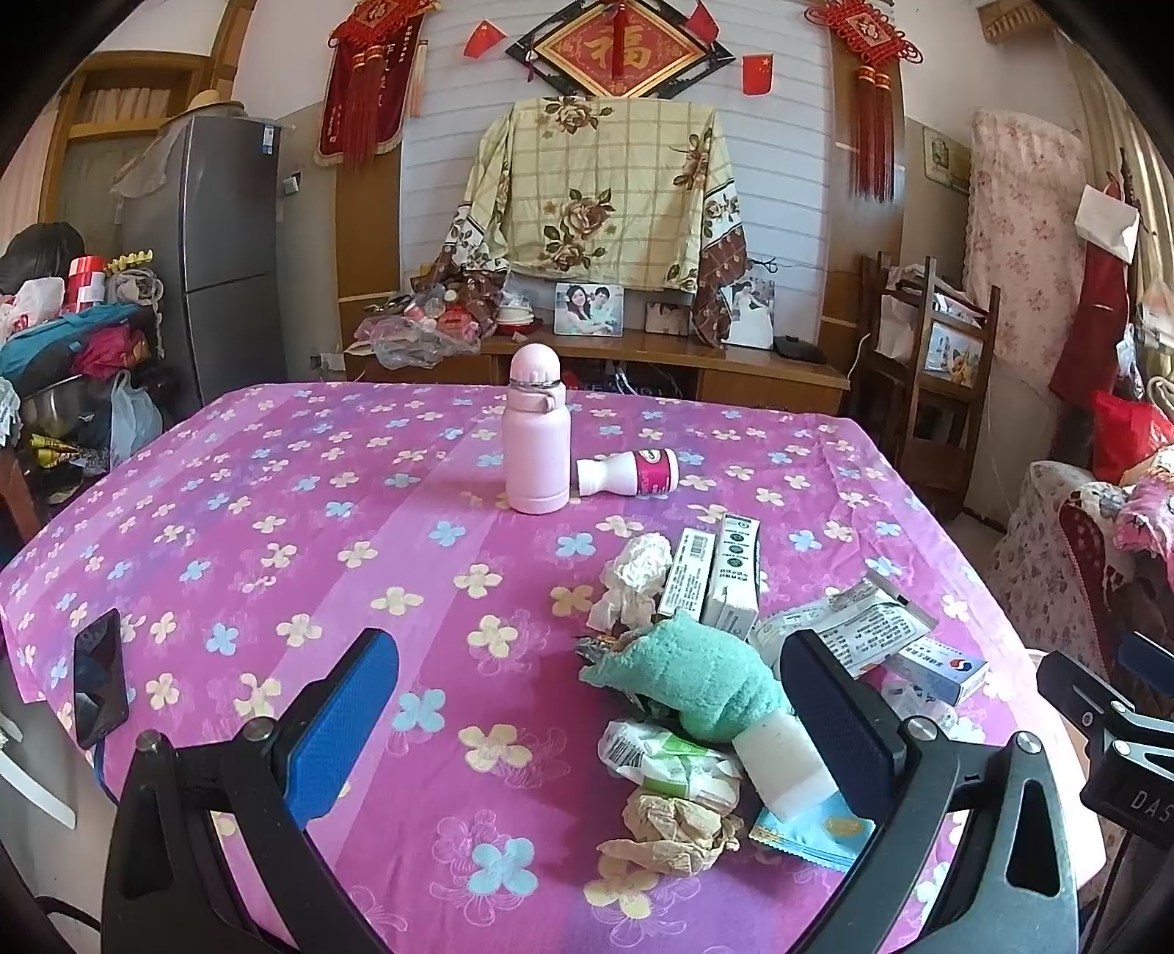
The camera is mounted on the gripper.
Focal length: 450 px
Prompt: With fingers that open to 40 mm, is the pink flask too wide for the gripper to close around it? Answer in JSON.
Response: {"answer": true}

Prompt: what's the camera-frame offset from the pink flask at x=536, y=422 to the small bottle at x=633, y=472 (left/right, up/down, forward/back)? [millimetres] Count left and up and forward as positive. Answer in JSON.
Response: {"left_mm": -98, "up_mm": -42, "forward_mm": 64}

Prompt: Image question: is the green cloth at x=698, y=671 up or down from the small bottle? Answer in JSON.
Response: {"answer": "down"}

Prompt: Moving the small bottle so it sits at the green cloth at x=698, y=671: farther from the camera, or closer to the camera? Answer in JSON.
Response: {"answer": "closer"}

